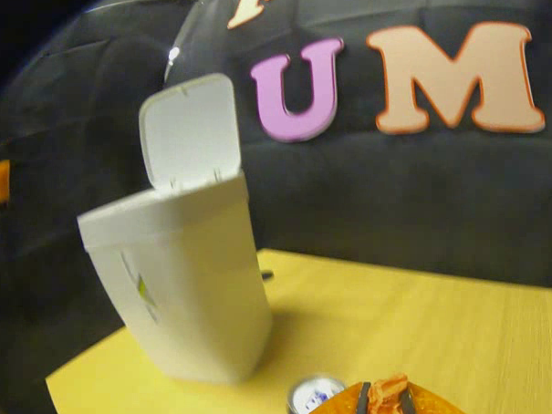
* **camera-to-spot at [211, 352] distance:** 13 in.
* **nearer of the open bin at [187, 291] and the spot at [404, 165]:** The open bin at [187, 291].
* **more distant of the spot at [426, 106] / the tabletop at [515, 355]:** The spot at [426, 106].
